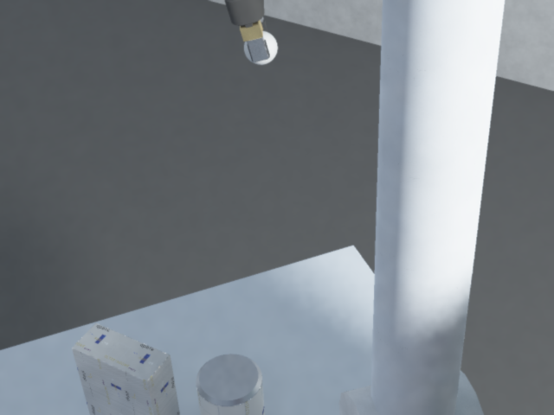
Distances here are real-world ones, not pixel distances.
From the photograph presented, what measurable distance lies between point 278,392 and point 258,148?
1.942 m

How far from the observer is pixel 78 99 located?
324.3cm

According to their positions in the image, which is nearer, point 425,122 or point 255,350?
point 425,122

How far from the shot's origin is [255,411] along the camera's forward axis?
0.944 metres

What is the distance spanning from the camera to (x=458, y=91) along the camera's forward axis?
1.762ft

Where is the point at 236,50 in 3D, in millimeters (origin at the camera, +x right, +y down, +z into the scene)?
(-167, -650, 3507)

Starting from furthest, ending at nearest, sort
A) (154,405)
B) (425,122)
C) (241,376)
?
1. (241,376)
2. (154,405)
3. (425,122)

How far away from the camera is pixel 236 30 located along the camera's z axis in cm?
364.6

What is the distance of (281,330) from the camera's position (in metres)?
1.142

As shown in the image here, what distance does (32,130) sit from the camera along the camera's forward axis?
308.8 centimetres

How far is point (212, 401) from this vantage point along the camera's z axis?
919 mm

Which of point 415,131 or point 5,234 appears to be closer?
point 415,131

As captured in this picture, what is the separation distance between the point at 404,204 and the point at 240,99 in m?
2.647

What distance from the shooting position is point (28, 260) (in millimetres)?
2532

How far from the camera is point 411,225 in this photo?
0.606 m

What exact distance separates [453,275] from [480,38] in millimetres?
191

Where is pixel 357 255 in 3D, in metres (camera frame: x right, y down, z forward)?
(0.118, 0.071, 1.254)

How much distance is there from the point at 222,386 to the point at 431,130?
47.8 cm

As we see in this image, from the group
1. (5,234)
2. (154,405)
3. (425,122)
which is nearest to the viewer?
(425,122)

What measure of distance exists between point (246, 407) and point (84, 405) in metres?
0.245

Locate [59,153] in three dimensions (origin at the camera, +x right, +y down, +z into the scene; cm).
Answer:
(-76.2, -18.9, 296.6)
